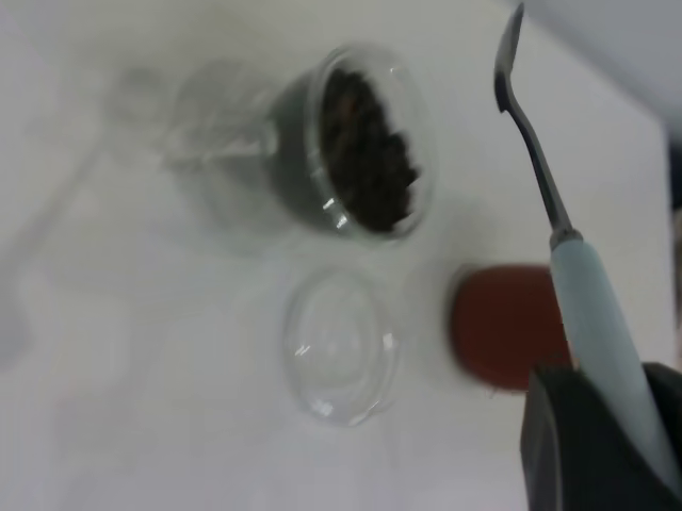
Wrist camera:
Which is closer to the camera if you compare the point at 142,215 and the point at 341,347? point at 142,215
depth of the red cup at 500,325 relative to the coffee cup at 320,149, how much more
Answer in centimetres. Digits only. 16.5
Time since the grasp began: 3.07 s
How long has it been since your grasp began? It has been 3.07 s since my grasp began.
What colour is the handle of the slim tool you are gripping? Pale blue-grey.
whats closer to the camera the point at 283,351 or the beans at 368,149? beans at 368,149
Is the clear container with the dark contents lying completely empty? No, it has dark pieces inside.
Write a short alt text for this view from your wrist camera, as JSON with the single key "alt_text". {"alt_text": "A gripper holds a slim metal-tipped tool above a pale surface with a clear container of dark contents, a clear round item and a red object."}
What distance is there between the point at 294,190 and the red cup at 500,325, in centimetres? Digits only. 20.1
